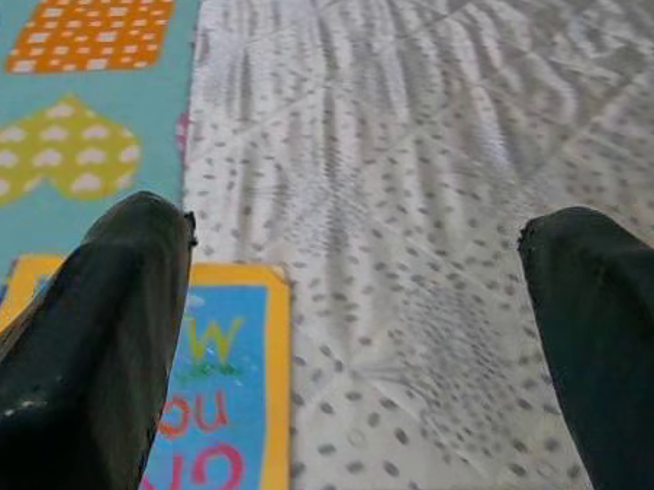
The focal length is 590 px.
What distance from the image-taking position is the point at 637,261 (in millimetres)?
76

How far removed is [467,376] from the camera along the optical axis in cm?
34.4

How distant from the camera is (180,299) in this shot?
9.6cm

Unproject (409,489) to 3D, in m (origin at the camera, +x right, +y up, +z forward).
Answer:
(0.040, -0.120, 0.302)

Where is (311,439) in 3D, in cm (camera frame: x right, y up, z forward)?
(-0.8, -10.0, 31.3)

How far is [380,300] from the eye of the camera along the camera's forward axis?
1.224 feet

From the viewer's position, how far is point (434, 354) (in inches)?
13.83

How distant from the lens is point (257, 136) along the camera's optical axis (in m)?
0.466

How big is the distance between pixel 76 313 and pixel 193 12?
1.925ft

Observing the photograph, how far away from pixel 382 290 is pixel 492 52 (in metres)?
0.317

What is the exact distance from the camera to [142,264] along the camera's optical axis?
75 mm

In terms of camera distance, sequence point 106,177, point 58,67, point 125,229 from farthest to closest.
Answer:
point 58,67 > point 106,177 > point 125,229

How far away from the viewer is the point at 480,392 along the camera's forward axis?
0.338 metres

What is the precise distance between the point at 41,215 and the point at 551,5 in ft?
1.862

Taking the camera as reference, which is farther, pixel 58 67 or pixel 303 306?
pixel 58 67

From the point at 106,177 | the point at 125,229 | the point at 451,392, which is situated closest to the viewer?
the point at 125,229

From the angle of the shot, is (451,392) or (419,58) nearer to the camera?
(451,392)

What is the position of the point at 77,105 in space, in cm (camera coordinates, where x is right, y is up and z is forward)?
(-20.5, 11.5, 47.4)

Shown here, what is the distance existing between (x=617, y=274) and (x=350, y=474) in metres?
0.255

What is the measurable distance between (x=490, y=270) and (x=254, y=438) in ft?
0.621

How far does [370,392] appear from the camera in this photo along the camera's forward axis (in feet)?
1.095

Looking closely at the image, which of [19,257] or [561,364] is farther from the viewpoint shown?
[19,257]

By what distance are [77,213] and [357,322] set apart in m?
0.202
